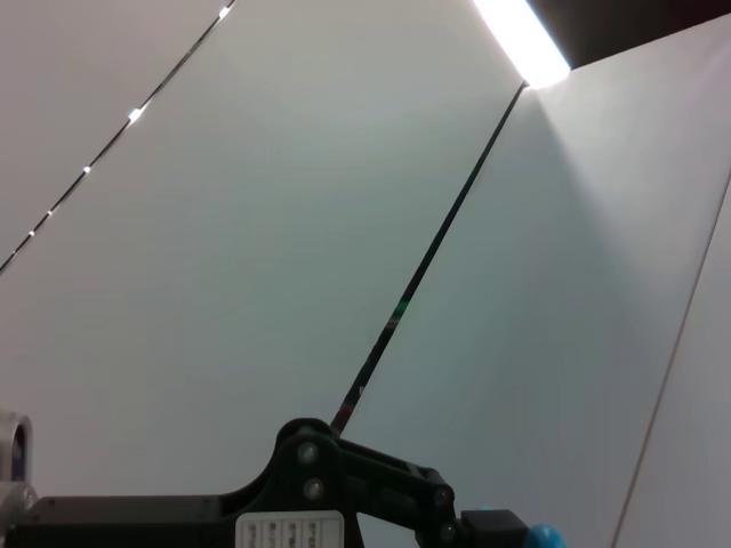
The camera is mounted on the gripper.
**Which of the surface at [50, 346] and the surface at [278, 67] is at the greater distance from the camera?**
surface at [278, 67]

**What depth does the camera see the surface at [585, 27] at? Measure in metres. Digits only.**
2.273

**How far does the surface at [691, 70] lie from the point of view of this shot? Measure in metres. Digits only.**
0.766

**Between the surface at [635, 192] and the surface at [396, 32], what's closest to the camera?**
surface at [635, 192]

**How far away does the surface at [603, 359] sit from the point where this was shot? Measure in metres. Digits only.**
0.644

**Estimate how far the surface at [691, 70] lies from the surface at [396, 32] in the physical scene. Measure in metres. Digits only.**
0.360

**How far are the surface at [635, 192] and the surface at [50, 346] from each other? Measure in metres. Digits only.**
0.602

